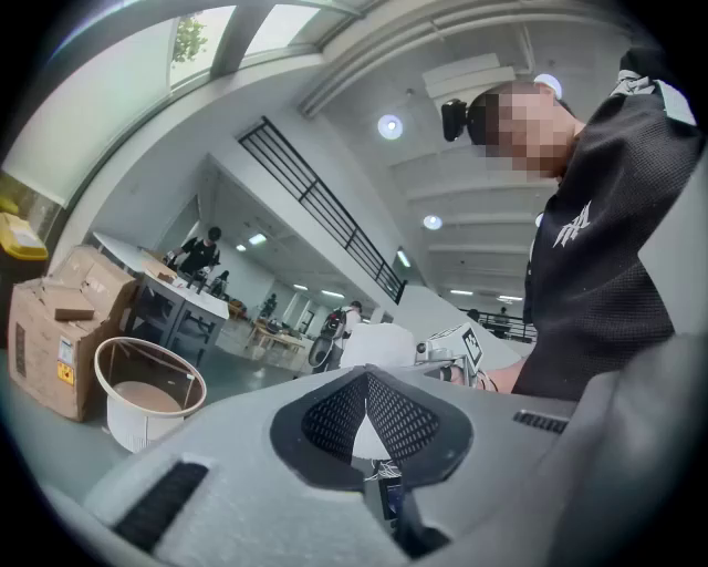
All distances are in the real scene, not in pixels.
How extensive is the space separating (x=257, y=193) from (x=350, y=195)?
238.2cm

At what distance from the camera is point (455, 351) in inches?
8.58

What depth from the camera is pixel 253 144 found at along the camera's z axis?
7.086ft

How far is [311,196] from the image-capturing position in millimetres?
3346

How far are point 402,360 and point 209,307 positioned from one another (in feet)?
5.826

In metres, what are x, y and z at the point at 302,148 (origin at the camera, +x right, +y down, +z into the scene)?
(-1.208, -2.873, 2.934)

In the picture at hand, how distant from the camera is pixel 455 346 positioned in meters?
0.224

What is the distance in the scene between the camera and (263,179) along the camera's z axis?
2375mm

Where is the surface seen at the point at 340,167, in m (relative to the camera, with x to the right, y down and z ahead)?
(-0.456, -2.856, 3.680)

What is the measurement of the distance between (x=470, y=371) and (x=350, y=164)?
4.882 meters

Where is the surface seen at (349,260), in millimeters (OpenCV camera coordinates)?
(-234, -520, 4140)

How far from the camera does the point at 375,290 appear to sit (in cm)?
513.3

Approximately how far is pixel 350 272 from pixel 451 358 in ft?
13.323

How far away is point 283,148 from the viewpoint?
263.4 centimetres

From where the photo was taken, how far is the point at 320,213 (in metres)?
3.475

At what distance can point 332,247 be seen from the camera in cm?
371.5
